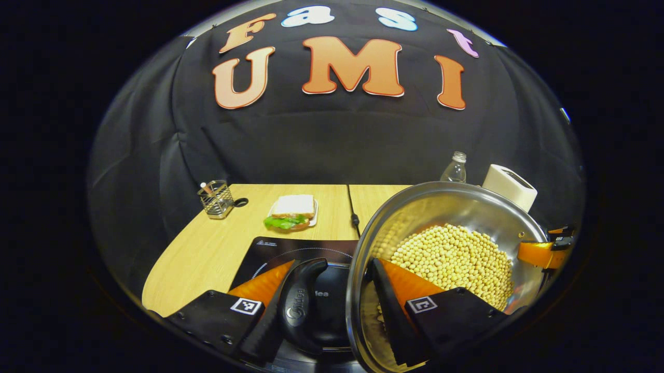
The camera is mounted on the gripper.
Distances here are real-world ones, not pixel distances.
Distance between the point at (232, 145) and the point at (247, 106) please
about 8.2 in

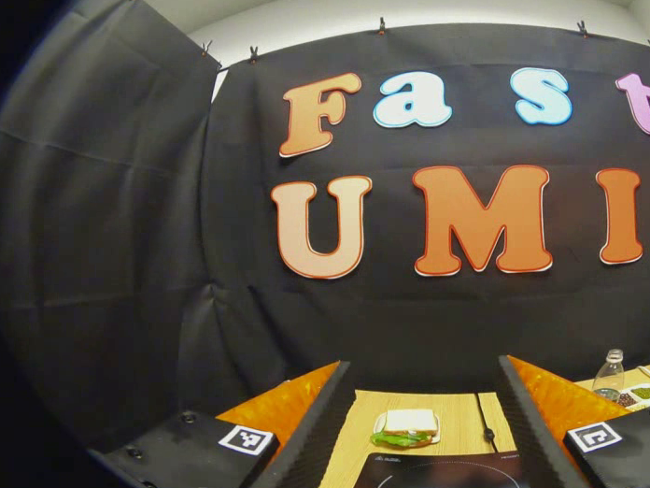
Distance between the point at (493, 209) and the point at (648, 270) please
about 19.7 in

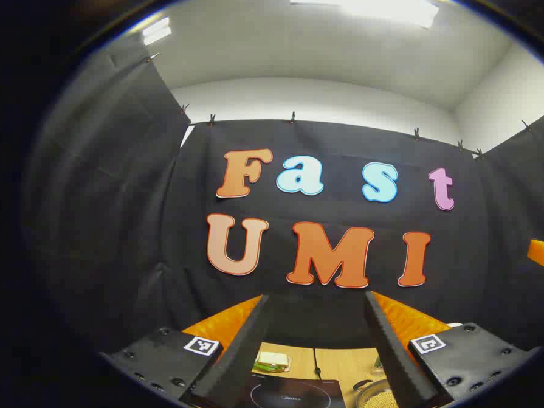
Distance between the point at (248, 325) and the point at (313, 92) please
about 110.1 in

